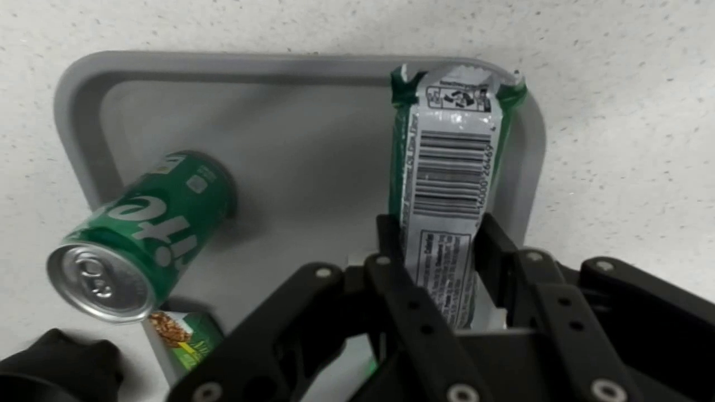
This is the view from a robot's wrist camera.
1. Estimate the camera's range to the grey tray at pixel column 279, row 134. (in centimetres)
26.5
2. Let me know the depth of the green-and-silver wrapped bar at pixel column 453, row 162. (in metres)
0.141
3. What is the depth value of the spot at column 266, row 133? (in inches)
10.4
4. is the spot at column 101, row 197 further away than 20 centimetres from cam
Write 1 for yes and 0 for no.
1
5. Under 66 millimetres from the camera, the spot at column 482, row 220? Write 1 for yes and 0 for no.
0
